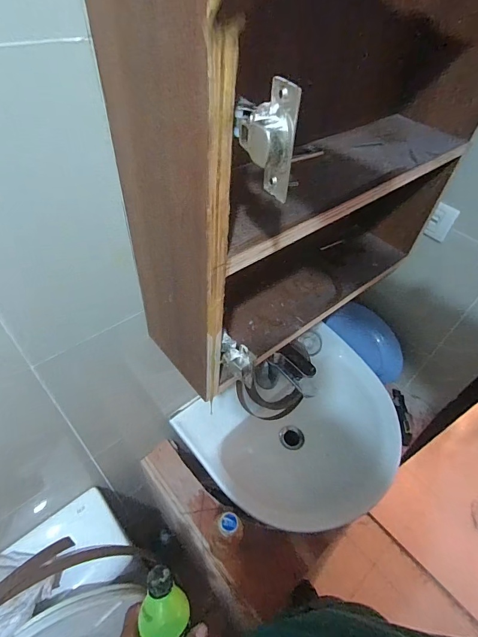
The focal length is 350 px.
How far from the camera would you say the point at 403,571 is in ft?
4.164

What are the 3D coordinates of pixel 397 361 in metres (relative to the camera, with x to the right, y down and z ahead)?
(0.384, 0.105, 0.847)

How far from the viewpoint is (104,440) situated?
775 millimetres

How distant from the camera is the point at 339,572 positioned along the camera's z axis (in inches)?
47.69

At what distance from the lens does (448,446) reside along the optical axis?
1529 mm

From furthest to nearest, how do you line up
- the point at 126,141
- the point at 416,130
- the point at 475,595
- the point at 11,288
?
the point at 475,595 > the point at 416,130 > the point at 11,288 > the point at 126,141

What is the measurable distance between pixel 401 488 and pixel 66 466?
4.342ft

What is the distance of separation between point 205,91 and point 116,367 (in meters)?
0.687

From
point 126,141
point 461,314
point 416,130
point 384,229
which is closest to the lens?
point 126,141

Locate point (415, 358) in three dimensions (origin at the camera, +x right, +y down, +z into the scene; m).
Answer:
(0.440, 0.099, 0.872)

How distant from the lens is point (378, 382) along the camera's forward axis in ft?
2.759

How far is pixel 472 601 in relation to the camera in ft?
3.980

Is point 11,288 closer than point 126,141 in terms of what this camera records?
No

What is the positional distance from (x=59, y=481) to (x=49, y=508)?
5.0cm

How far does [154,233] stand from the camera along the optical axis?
1.112ft

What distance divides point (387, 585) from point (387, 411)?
0.860 meters

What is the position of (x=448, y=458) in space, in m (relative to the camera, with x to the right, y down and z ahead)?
(0.902, 0.603, 1.501)

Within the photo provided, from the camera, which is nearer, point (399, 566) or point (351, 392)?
point (351, 392)

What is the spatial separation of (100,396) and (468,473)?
4.969 feet

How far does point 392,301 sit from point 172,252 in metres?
0.680

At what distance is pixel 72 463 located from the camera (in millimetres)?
734

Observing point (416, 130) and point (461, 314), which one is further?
point (461, 314)

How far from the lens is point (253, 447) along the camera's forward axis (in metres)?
0.836
